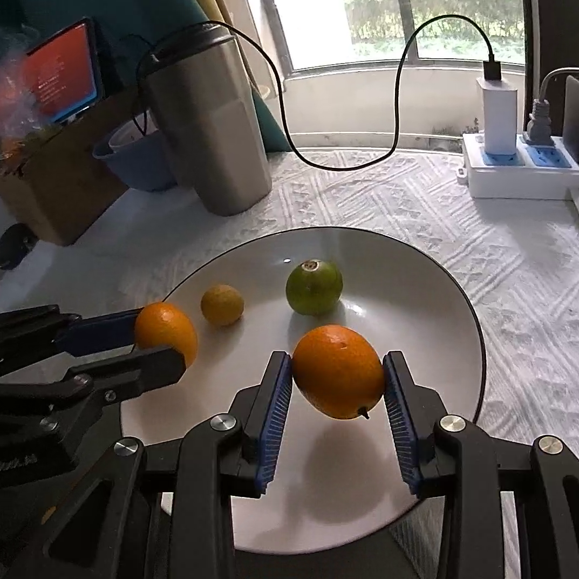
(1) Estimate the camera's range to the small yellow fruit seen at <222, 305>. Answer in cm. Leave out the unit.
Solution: 18.2
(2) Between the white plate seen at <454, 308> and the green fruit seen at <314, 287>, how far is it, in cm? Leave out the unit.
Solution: 7.1
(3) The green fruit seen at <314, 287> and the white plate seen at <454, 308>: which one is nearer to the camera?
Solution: white plate
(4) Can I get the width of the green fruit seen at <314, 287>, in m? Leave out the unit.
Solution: 0.030
